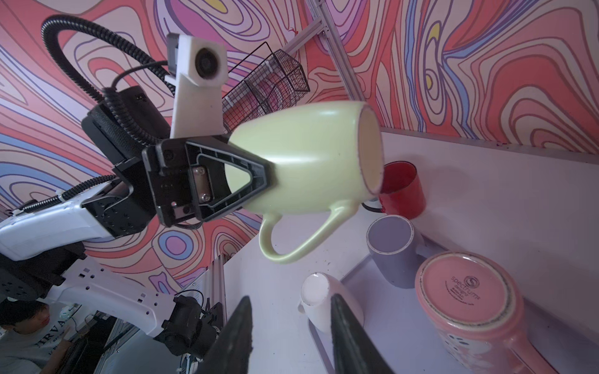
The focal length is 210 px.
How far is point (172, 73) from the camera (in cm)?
17.5
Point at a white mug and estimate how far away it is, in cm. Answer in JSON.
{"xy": [321, 286], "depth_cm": 32.5}
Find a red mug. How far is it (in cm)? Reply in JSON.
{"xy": [402, 199], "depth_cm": 40.4}
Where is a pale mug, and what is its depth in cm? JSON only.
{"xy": [319, 142], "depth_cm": 12.8}
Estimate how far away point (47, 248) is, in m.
0.291
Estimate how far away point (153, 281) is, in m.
0.745
